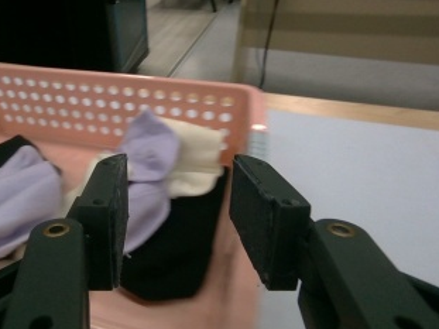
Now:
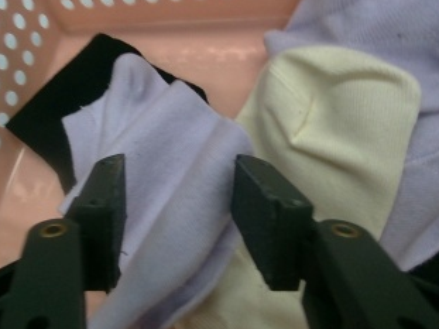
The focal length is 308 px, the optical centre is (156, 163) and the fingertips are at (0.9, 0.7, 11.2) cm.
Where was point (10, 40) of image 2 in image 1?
out of view
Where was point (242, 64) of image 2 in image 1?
[86, 164]
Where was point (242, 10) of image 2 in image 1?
[96, 140]
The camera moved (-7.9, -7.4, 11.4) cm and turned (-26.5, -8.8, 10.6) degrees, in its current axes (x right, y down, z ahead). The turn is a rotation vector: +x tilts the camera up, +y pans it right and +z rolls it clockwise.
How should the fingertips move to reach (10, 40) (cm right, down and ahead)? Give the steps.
Match in image 1: out of view, so can't triangulate
Depth by eye ≈ 18.1 cm
Right of the camera = (x - centre x) * depth / focal length = (10 - 156) * 18.1 / 308 = -8.6 cm
Down from the camera = (y - centre y) * depth / focal length = (40 - 163) * 18.1 / 308 = -7.2 cm
From the fingertips = (right, down, depth) - fingertips = (-8.6, -7.2, 18.1) - (0.9, 0.7, 11.2) = (-9.5, -7.9, 6.9) cm
Is that point where the fingertips would close? no
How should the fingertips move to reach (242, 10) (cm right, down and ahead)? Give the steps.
Match in image 1: (96, 140)
Lens distortion: small
Without the rotation = (96, 140) rotated by (26.5, 8.8, -10.6) degrees = (121, -8)
Disparity in x = 121 - 242 = -121 px
Pixels from centre = 121 - 156 = -35 px
Depth = (focal length * move right - pixels from centre * move ahead) / disparity = (308 * (-7.9) - (-35) * 11.4) / (-121) = (-2433.2 - (-399)) / (-121) = -2034.2 / (-121) = 16.8 cm
Right of the camera = (x - centre x) * depth / focal length = (242 - 156) * 16.8 / 308 = 4.7 cm
Down from the camera = (y - centre y) * depth / focal length = (10 - 163) * 16.8 / 308 = -8.3 cm
From the fingertips = (right, down, depth) - fingertips = (4.7, -8.3, 16.8) - (0.9, 0.7, 11.2) = (3.8, -9.0, 5.6) cm
Is that point where the fingertips would close? no
